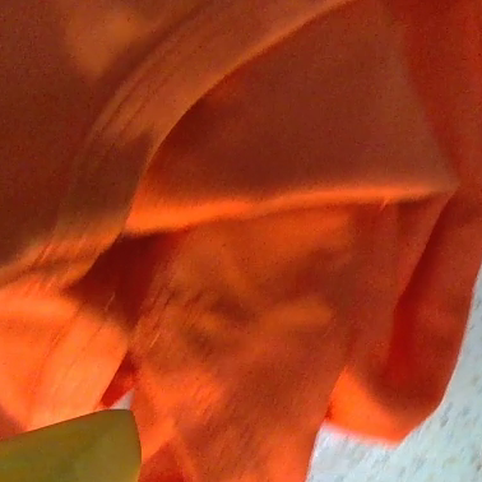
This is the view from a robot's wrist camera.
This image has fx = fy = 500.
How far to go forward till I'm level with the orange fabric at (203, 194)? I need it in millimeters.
Approx. 42 mm

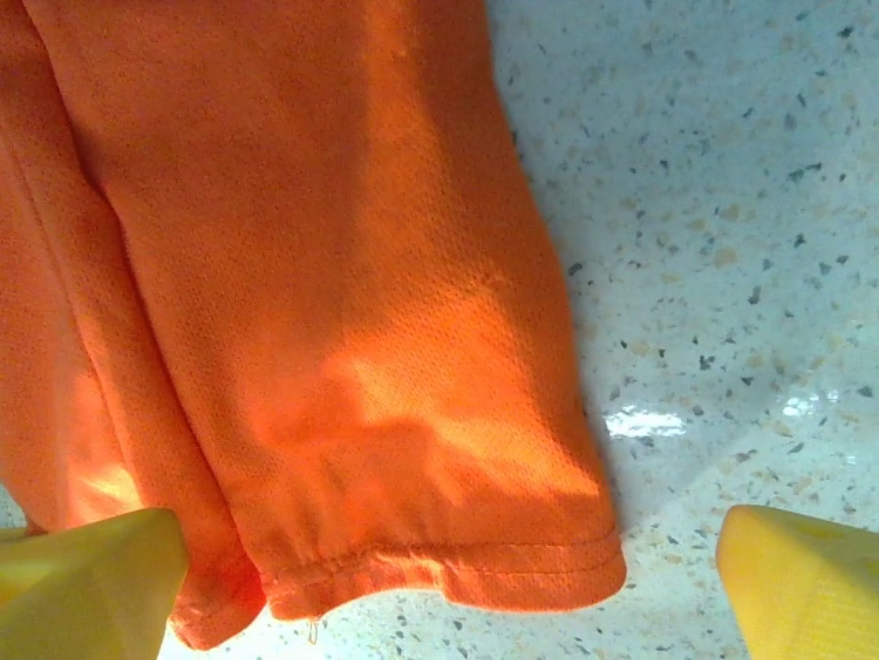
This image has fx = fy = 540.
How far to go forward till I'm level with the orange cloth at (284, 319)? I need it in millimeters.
Approx. 58 mm

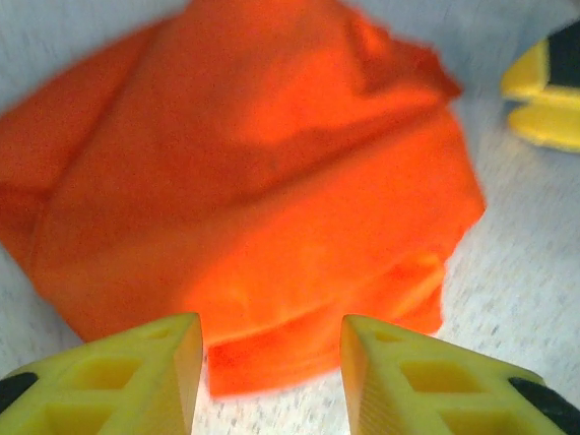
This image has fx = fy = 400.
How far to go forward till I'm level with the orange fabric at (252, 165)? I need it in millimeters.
Approx. 116 mm

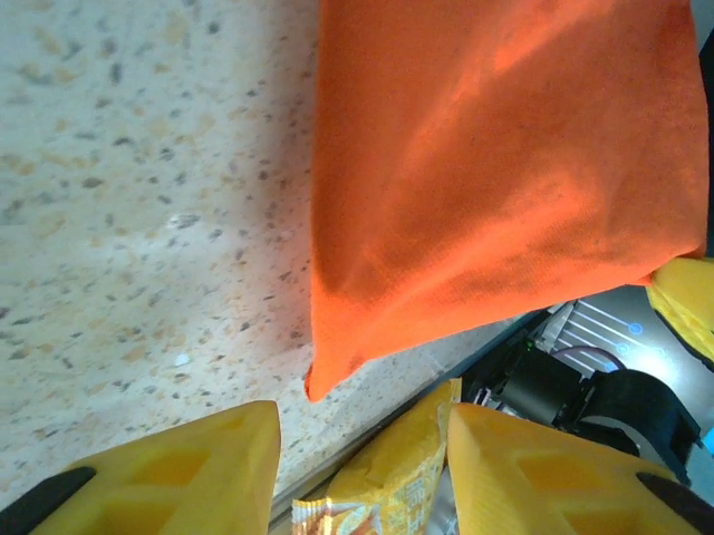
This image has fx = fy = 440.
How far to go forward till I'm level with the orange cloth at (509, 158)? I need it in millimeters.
Approx. 75 mm

